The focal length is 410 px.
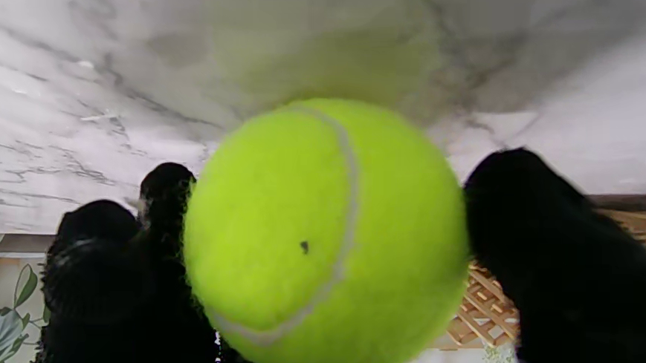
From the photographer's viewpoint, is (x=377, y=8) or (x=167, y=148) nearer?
(x=377, y=8)

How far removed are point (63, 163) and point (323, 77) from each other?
4.77 inches

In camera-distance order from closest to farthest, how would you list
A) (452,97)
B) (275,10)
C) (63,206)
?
(275,10)
(452,97)
(63,206)

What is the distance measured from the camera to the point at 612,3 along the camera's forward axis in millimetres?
69

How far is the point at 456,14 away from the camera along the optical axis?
0.229 feet

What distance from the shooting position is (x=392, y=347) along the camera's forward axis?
75mm

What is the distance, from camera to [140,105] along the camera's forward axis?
0.099 metres

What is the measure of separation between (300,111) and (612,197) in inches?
7.83

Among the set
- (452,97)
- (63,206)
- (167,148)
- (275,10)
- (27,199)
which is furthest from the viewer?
(63,206)

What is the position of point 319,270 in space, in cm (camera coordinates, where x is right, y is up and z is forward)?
(-0.1, -1.5, 6.8)

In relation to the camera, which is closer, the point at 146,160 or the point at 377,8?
the point at 377,8

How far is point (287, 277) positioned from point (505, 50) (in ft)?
0.189

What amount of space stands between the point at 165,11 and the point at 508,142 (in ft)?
0.350

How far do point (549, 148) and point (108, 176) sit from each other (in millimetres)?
169

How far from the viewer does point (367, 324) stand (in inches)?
2.80

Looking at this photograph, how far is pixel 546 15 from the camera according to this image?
7.2cm

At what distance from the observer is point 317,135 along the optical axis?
0.244 feet

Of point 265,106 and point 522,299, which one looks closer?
point 522,299

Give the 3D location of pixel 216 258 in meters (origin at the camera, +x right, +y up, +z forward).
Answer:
(-0.020, -0.014, 0.073)

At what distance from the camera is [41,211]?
0.268 metres

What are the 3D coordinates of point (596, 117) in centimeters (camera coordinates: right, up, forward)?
(6.9, 1.6, 11.5)

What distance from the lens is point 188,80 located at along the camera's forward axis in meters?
0.087

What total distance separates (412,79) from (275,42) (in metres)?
0.032
